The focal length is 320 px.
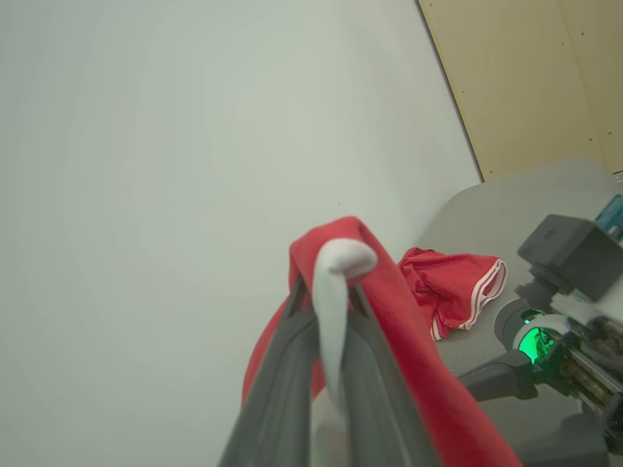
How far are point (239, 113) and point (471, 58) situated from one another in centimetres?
145.1

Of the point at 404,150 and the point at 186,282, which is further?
the point at 404,150

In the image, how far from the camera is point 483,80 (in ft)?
5.130

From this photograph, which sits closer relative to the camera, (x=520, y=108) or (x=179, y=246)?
(x=179, y=246)

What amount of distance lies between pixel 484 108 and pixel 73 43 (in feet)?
5.758

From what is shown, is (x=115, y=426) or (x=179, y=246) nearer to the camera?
(x=115, y=426)

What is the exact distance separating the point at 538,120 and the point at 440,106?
50.6 cm

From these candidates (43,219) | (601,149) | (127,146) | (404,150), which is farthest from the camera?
(601,149)

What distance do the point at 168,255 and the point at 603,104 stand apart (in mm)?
1895

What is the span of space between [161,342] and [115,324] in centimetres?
7.3

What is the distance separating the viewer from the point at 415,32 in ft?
4.983

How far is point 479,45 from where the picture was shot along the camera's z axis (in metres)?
1.506

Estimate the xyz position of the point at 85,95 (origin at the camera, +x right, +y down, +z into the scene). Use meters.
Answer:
(-0.345, -0.211, 0.489)

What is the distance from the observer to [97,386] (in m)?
0.440

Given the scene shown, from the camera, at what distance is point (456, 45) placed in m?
1.547

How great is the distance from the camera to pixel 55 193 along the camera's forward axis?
1.465 feet

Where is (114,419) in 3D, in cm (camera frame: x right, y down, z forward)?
(-26.8, 25.5, 44.5)

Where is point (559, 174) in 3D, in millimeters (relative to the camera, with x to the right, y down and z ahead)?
(818, -196, 981)

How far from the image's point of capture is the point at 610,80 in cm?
129.0

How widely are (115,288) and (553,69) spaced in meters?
1.919

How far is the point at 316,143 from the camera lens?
842 mm

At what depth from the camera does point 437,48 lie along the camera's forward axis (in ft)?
5.218

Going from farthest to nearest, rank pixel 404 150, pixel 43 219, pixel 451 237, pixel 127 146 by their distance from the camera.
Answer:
pixel 404 150 > pixel 451 237 > pixel 127 146 > pixel 43 219
